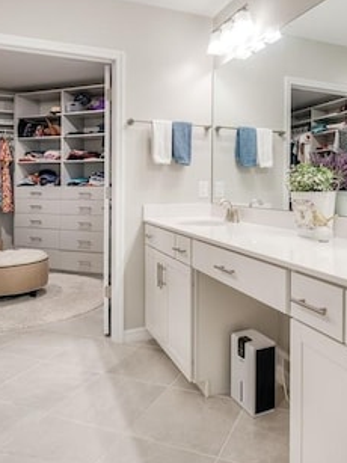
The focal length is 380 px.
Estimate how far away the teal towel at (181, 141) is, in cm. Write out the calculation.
Endpoints: (182, 121), (181, 165)
Real size ≈ 31.3 cm
Apparent size = √((182 − 181)² + (165 − 121)²) = 44 px
Distance from the camera = focal length × real size ÷ apparent size = 380 × 31.3 ÷ 44 = 270.3 cm
